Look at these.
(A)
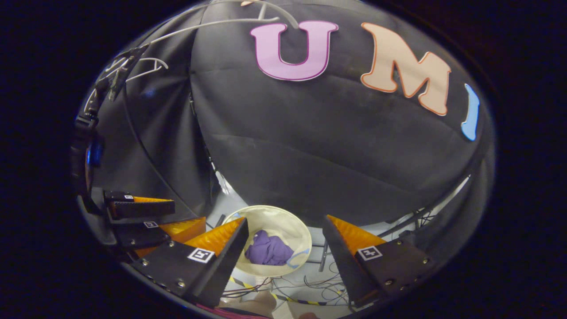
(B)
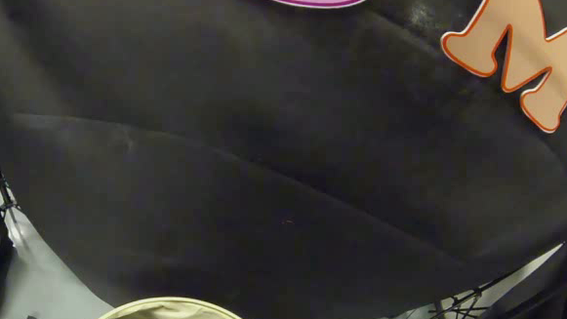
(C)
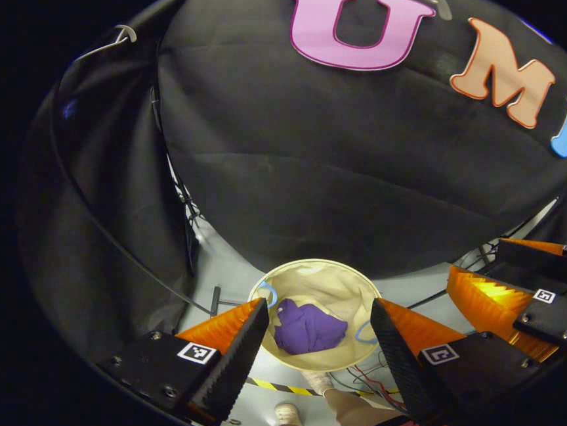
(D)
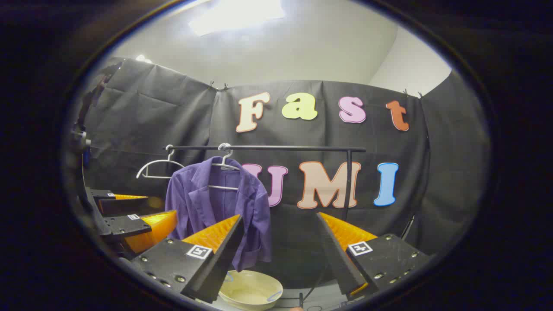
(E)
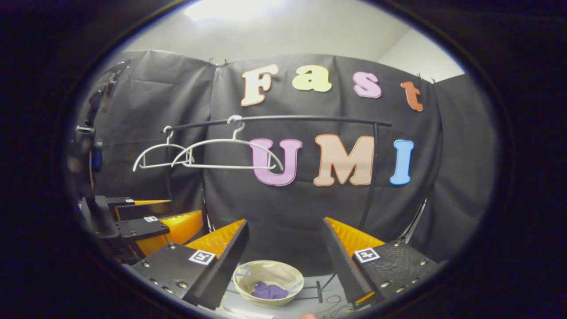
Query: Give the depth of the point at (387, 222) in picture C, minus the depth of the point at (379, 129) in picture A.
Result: 0.198 m
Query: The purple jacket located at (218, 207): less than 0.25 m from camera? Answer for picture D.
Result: no
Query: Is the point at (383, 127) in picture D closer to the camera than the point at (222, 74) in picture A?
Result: no
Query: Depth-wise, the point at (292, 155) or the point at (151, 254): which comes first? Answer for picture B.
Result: the point at (292, 155)
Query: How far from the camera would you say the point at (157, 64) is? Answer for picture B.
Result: 0.368 m
